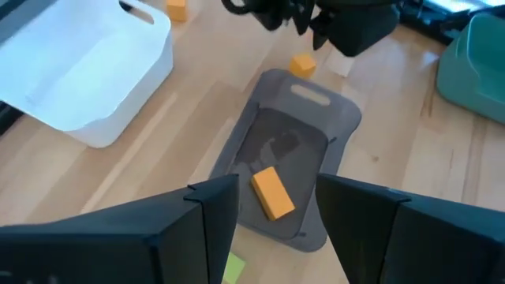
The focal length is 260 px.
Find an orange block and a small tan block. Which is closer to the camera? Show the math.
Orange block: pixel (267, 184), depth ≈ 32.4 cm
Small tan block: pixel (176, 13), depth ≈ 43.2 cm
Comparison: 32.4 < 43.2
Closer: orange block
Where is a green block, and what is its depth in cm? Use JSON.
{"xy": [235, 264], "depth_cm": 30.1}
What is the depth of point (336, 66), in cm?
45.6
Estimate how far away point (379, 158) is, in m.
0.40
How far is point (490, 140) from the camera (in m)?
0.44
